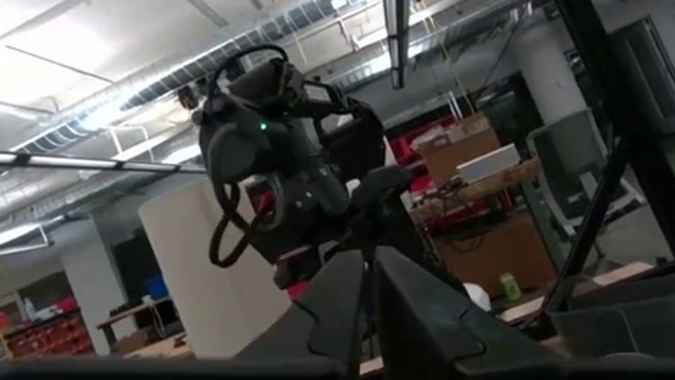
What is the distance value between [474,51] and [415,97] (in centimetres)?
82.6

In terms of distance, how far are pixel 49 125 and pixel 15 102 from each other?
0.342m

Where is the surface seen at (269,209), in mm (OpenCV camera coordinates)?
(-61, 17, 420)

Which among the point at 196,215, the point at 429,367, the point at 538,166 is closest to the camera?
the point at 429,367

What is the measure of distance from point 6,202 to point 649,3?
23.711ft

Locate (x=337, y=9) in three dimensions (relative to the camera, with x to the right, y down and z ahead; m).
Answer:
(0.001, -1.619, 4.171)

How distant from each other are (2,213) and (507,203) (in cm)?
504.3

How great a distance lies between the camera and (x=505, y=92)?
5026 millimetres

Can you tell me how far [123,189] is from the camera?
5122 mm

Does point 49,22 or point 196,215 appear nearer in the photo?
point 196,215

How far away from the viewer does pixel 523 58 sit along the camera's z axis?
5.060 metres

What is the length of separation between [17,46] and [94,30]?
0.541m

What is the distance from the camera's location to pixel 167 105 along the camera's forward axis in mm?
5097

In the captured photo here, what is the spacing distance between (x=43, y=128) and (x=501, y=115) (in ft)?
14.906

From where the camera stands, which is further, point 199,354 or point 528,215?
point 528,215

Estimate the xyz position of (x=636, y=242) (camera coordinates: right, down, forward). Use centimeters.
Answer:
(196.6, 34.5, 305.3)

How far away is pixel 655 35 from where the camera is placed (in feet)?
16.536

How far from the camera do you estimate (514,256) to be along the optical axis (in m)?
2.370

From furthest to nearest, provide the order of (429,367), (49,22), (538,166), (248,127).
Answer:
(49,22)
(538,166)
(248,127)
(429,367)

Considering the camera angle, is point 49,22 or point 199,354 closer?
point 199,354

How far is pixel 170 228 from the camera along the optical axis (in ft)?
2.098

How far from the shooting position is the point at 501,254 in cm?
237.3

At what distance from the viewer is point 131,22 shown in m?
3.652
